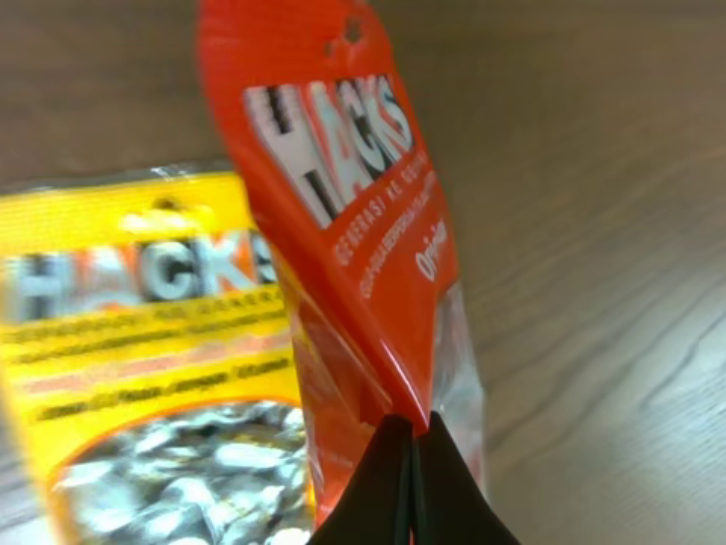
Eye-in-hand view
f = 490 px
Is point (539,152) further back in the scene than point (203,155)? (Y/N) Y
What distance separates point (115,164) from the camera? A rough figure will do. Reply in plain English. Seen from the camera, point (115,164) lies at a depth of 0.18 m.
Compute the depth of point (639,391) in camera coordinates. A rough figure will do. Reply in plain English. In this image, the depth of point (639,391) is roughly 0.24 m.
